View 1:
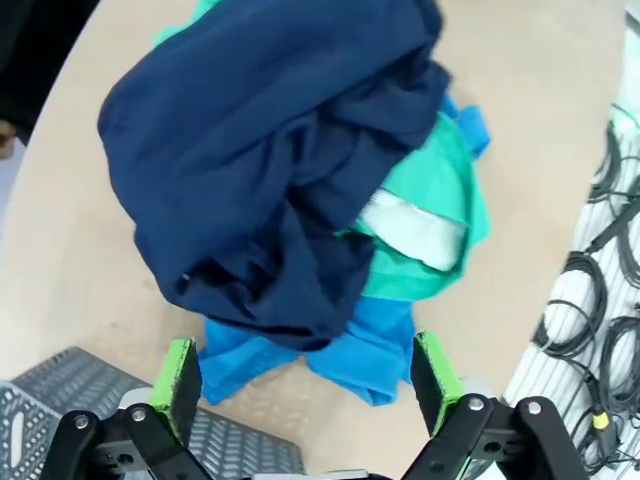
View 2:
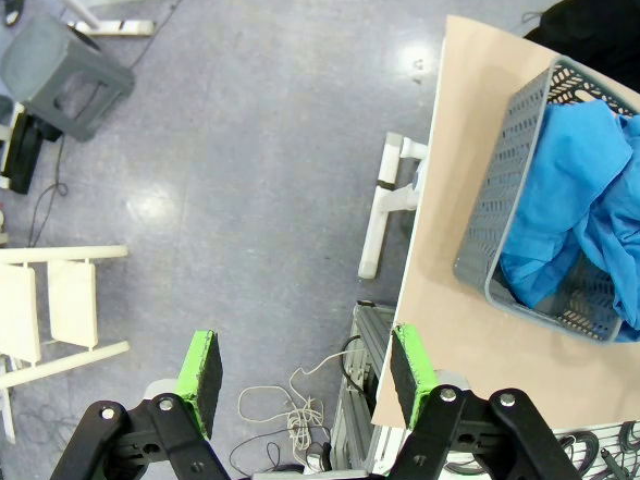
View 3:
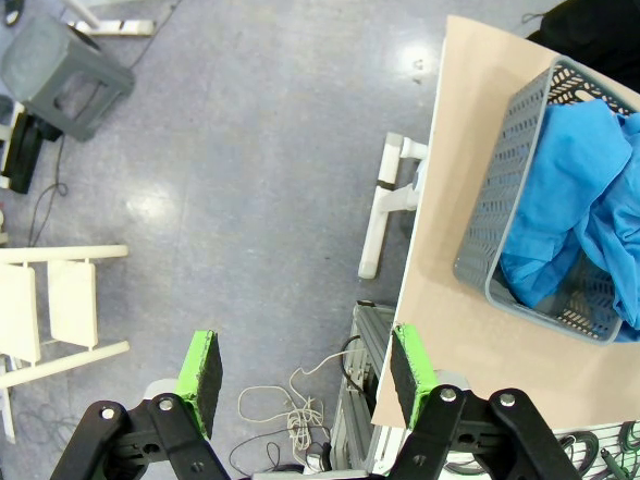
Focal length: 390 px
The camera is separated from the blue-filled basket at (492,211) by 42 cm.
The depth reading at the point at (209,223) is 134 cm.
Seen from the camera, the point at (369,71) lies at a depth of 132 cm.
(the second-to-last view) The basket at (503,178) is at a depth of 42 cm.
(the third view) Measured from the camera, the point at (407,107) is 134 cm away.
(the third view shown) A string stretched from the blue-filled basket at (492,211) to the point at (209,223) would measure 109 cm.
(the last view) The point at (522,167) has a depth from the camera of 37 cm.
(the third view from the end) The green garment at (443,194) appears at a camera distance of 27 cm.
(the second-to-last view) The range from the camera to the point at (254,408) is 137 cm.
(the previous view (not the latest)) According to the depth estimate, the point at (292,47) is 131 cm from the camera.
